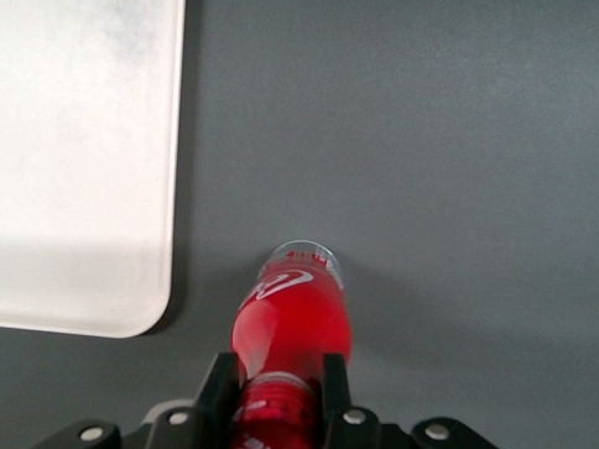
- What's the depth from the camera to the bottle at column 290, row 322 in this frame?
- 17.9 cm
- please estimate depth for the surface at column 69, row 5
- 29.1 cm
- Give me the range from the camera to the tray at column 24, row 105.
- 30.1 cm
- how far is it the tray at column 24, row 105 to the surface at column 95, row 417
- 21.3 cm
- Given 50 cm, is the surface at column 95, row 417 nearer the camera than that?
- Yes
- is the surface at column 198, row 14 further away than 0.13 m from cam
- Yes
